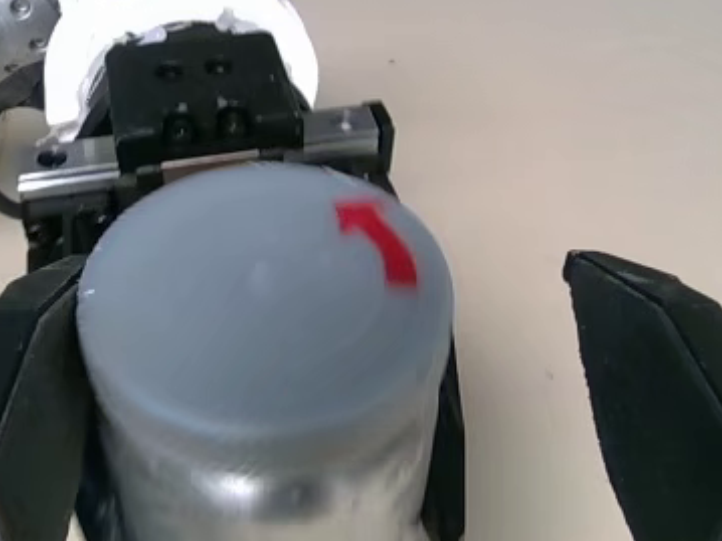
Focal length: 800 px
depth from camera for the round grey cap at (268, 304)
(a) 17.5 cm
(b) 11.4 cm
(b)
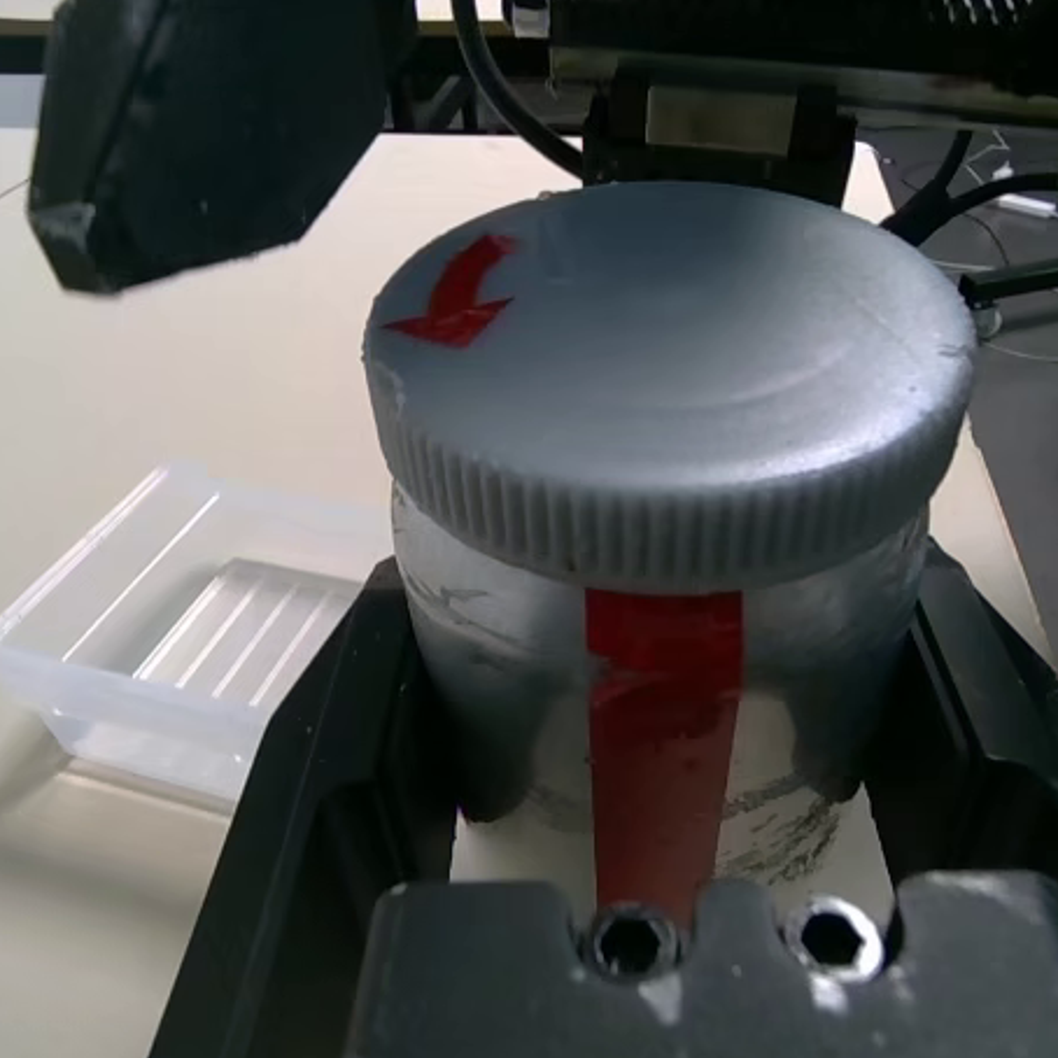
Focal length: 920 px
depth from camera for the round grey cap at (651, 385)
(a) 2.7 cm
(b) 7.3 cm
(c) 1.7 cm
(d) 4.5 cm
(b)
